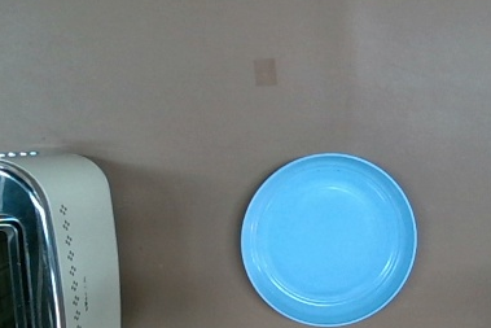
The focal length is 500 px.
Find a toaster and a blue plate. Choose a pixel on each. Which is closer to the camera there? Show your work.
Toaster: pixel (20, 222), depth ≈ 38.7 cm
Blue plate: pixel (328, 244), depth ≈ 58.3 cm
Depths: 38.7 < 58.3
Answer: toaster
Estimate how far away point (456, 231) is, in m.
0.60
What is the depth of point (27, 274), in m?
0.40
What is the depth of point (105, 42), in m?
0.55
